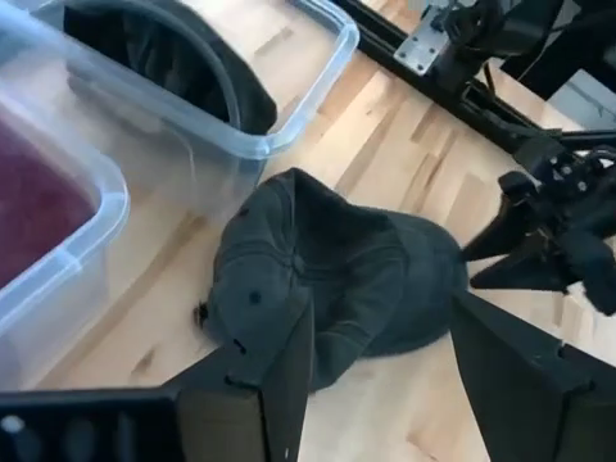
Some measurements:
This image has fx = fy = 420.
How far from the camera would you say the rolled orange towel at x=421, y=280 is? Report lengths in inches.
not visible

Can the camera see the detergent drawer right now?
no

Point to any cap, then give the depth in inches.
x=322, y=275, 15.6 in

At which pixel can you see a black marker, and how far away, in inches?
not visible

